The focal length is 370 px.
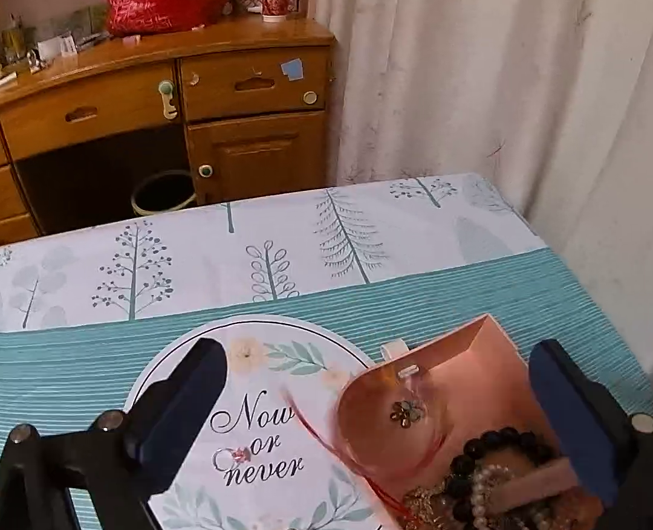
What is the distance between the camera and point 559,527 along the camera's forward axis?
159 millimetres

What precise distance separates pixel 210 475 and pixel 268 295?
0.154m

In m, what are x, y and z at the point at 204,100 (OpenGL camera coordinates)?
(-0.278, 0.353, -0.730)

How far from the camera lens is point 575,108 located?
0.321 meters

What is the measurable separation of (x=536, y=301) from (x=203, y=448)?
305mm

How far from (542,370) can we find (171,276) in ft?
0.999

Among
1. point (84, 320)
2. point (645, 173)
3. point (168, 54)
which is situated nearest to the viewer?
point (645, 173)

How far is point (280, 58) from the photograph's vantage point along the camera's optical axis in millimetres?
708

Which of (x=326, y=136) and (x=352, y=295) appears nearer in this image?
(x=352, y=295)

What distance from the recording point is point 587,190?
0.313 m

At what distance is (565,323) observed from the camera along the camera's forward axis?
0.290 meters

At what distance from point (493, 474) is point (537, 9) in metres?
0.427

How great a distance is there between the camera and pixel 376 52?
57.6cm

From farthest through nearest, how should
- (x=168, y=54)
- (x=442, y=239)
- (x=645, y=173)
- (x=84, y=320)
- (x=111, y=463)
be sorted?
(x=168, y=54) → (x=442, y=239) → (x=84, y=320) → (x=645, y=173) → (x=111, y=463)

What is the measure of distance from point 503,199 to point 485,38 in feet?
0.712

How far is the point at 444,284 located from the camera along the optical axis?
0.323 metres

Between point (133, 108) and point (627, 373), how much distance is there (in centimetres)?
94.2

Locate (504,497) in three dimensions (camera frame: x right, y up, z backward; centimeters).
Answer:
(9.5, -13.5, -16.4)

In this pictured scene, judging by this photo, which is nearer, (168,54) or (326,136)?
(168,54)

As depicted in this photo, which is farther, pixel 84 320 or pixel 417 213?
pixel 417 213

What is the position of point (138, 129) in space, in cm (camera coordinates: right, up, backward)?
(-43.7, 29.5, -72.8)

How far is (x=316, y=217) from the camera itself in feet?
1.241

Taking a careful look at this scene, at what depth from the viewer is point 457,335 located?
236 mm
